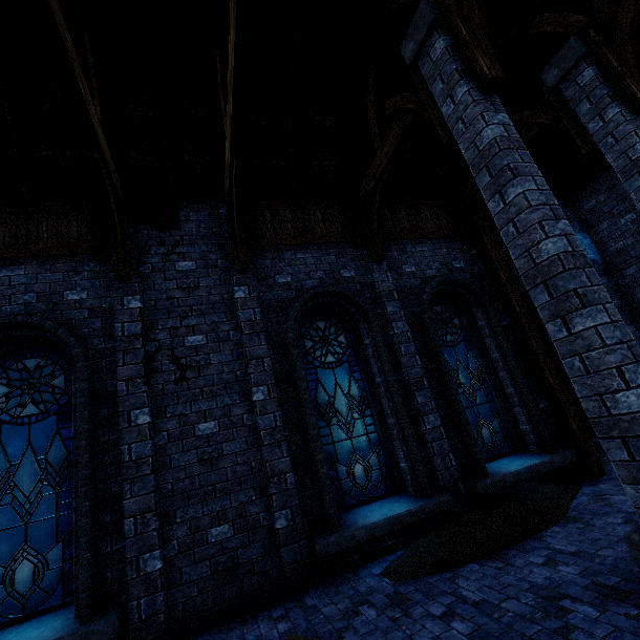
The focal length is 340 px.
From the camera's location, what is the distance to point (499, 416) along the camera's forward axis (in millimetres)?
7412

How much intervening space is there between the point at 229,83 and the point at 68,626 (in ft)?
23.7

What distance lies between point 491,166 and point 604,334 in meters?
2.27

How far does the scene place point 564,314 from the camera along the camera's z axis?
347 cm

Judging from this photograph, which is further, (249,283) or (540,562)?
(249,283)

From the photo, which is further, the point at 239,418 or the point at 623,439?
the point at 239,418

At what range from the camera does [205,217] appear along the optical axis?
6832mm

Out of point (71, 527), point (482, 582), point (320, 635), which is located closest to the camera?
point (320, 635)

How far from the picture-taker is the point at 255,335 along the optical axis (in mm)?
6085

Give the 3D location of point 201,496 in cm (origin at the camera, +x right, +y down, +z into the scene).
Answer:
(-176, 264, 495)

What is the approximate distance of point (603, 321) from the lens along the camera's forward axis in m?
3.28

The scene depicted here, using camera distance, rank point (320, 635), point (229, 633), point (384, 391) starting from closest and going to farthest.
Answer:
point (320, 635) < point (229, 633) < point (384, 391)

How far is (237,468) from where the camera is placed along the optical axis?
522 centimetres

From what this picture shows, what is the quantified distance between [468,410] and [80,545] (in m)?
7.00

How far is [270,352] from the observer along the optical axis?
6.11 m

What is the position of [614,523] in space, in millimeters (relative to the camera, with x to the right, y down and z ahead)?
(3974, 2752, 4522)

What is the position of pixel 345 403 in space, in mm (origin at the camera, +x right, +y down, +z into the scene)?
(495, 1642, 6543)

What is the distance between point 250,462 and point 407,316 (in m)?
4.29

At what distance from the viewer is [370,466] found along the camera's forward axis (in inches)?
244

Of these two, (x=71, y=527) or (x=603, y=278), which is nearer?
(x=71, y=527)

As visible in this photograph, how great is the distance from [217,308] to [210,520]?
341 cm

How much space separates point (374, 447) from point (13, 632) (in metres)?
5.51

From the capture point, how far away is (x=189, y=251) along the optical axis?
6.44 m
